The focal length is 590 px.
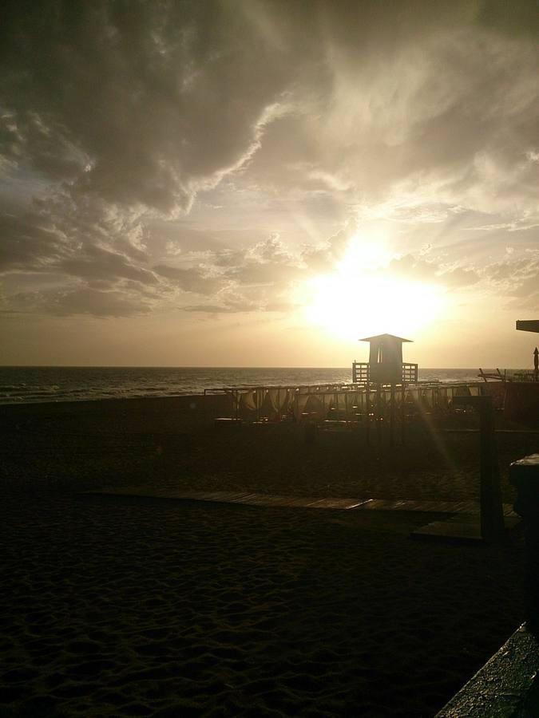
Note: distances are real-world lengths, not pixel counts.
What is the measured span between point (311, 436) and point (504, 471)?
6.54m

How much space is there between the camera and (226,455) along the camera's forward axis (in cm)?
1594

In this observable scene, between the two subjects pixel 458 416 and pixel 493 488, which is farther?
pixel 458 416

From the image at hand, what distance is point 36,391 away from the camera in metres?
59.1

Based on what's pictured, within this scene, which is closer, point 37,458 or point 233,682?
point 233,682

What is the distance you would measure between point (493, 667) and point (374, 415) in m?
17.2

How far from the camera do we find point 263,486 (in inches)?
449

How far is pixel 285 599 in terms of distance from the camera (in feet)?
16.3

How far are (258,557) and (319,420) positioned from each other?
594 inches

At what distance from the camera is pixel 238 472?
13.2 m

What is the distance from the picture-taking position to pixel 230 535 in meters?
7.23

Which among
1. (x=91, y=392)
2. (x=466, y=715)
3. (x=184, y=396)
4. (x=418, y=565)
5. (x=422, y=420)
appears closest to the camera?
(x=466, y=715)

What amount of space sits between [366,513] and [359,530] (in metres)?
1.05

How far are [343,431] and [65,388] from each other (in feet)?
182

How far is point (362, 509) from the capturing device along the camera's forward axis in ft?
28.3

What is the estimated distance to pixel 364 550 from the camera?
6465 millimetres

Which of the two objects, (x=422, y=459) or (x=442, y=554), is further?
(x=422, y=459)

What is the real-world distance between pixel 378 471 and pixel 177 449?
6.98m

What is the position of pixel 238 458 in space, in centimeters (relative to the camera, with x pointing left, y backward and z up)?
(82, -1544, -261)

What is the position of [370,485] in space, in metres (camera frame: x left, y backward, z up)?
(-1.91, -11.15, -2.40)

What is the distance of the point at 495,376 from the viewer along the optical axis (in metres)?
31.5

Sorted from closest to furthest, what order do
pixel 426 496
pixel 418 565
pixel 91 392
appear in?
1. pixel 418 565
2. pixel 426 496
3. pixel 91 392

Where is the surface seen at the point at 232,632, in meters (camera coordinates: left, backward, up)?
(0.27, -4.32, -2.01)
